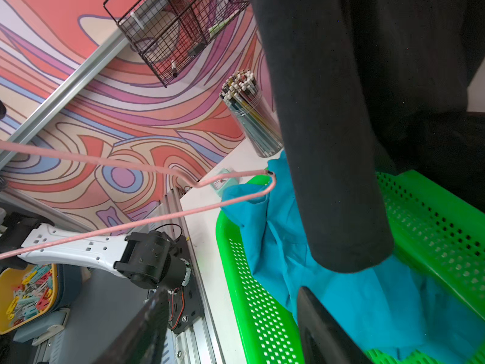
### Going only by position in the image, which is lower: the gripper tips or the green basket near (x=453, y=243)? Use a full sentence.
The gripper tips are lower in the image.

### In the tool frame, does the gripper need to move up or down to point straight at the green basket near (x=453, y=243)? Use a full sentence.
For pointing at the green basket near (x=453, y=243), the required vertical shift in the gripper frame is down.

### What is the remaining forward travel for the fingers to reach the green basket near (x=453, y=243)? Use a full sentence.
The fingertips would draw level with the green basket after a forward move of 0.11 metres.

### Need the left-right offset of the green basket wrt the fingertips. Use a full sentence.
Seen from the wrist camera, the green basket is offset from the fingertips by 0.23 metres right.

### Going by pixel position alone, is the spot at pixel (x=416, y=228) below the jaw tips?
No.

